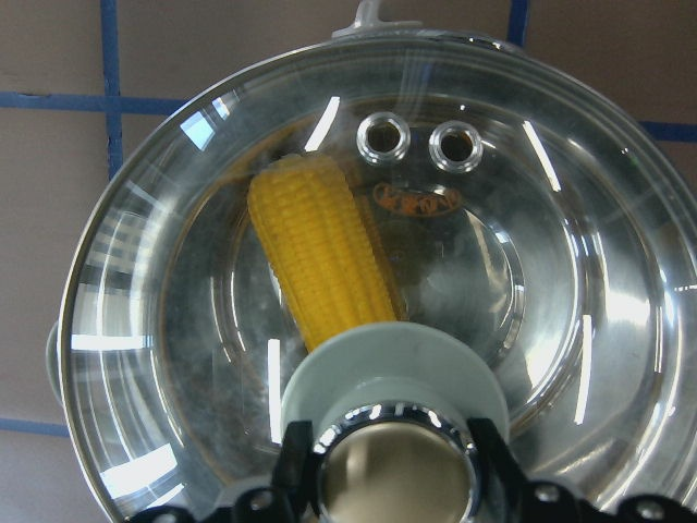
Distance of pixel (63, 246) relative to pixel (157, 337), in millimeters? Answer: 179 mm
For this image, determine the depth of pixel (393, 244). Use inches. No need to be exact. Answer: 11 in
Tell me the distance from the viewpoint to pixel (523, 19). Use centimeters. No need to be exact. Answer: 28 cm
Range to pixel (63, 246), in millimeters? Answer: 342 mm
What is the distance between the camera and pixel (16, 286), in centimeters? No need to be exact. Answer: 35 cm
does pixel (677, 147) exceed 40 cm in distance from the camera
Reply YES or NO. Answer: NO
